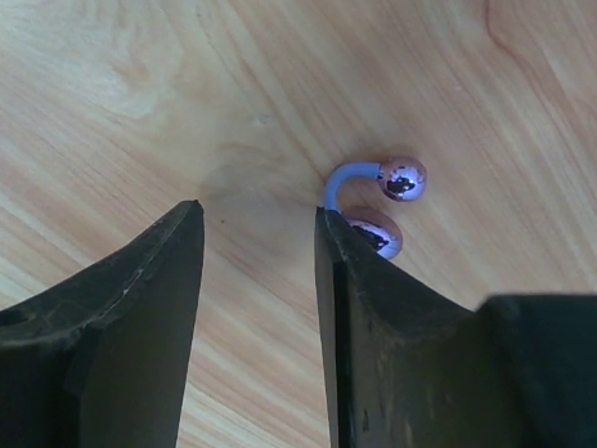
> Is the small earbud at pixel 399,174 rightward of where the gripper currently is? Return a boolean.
true
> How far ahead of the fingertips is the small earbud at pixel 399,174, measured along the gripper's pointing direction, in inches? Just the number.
0.5
